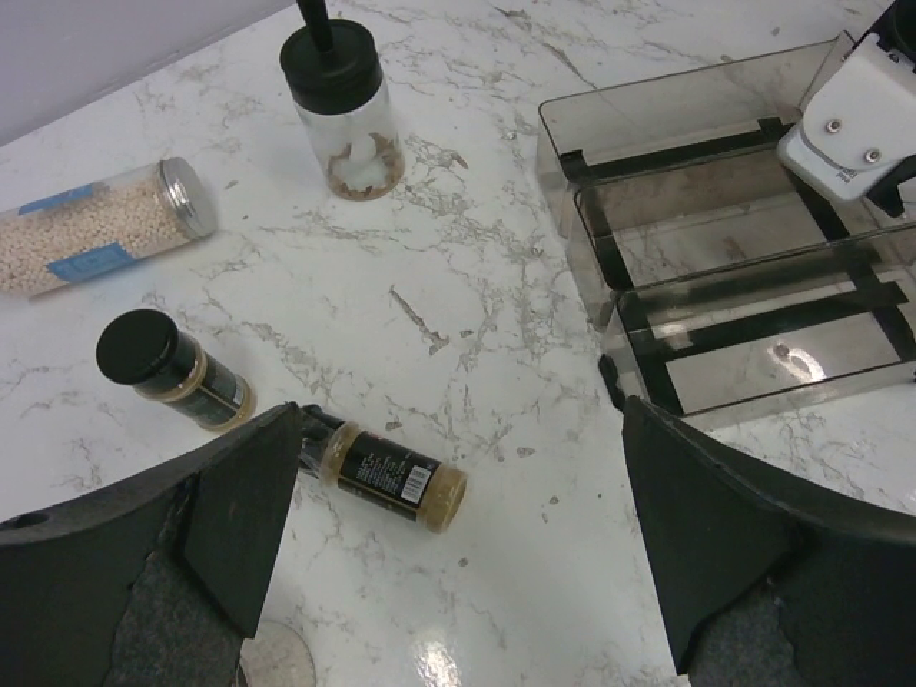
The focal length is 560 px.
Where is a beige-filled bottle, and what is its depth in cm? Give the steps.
Pixel: (402, 480)
Edge pixels: (363, 496), (388, 441)
Apparent span = √((388 − 363)² + (496 − 441)²) = 60 px
True span ≈ 3.3 cm
Depth = focal length × true span ÷ apparent span = 560 × 3.3 ÷ 60 = 30.8 cm
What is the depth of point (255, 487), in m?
0.118
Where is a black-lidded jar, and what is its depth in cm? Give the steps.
Pixel: (145, 354)
Edge pixels: (162, 401), (194, 340)
Apparent span = √((194 − 162)² + (401 − 340)²) = 69 px
True span ≈ 3.6 cm
Depth = focal length × true span ÷ apparent span = 560 × 3.6 ÷ 69 = 29.2 cm
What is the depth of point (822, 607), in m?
0.066
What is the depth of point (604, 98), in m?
0.414
